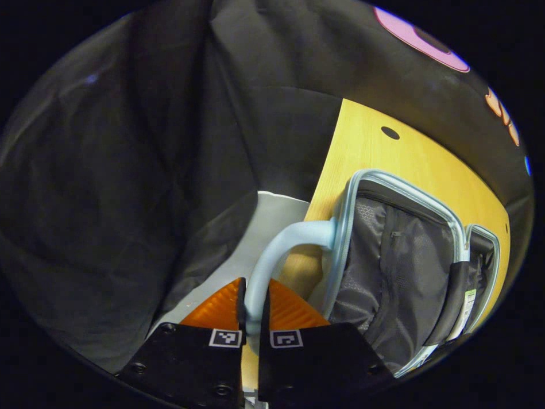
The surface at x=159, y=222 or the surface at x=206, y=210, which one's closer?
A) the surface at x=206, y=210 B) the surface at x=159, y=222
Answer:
B)
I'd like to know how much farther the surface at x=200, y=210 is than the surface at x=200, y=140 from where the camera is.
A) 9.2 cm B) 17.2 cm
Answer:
A)
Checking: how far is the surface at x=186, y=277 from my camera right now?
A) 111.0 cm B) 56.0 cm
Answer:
B)
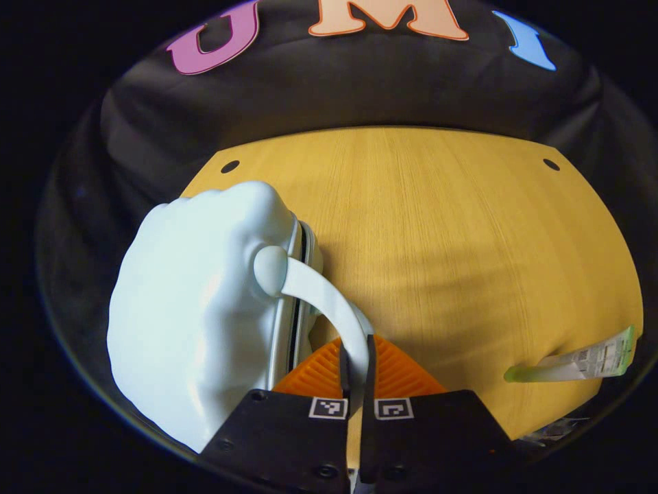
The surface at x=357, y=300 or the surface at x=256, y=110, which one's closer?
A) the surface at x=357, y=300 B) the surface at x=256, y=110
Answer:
A)
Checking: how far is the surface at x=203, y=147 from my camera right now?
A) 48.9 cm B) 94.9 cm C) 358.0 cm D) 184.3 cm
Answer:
A)
